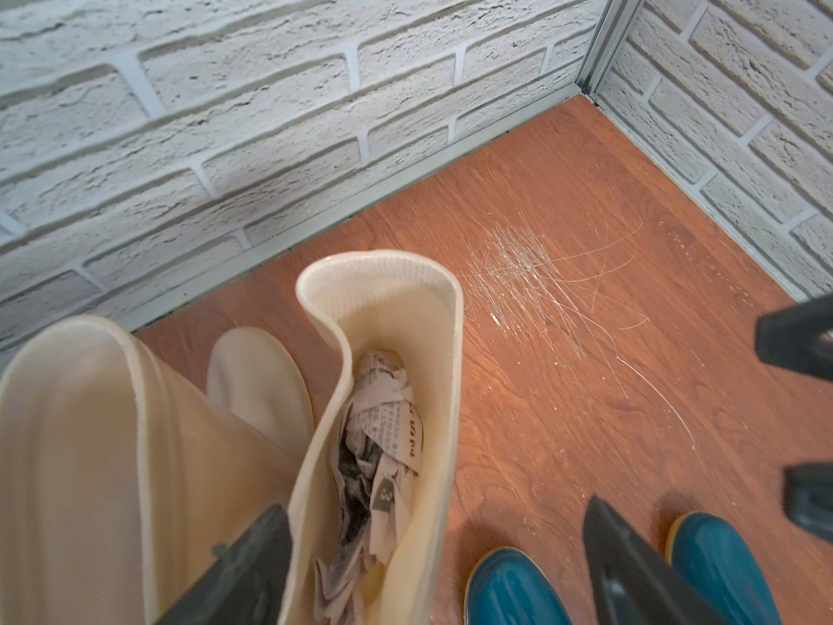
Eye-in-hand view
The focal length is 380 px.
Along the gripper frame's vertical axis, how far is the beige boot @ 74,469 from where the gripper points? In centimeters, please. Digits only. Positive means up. -2.2
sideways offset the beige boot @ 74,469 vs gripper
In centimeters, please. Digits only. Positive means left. +13.0
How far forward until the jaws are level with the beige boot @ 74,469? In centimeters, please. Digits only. 3.1
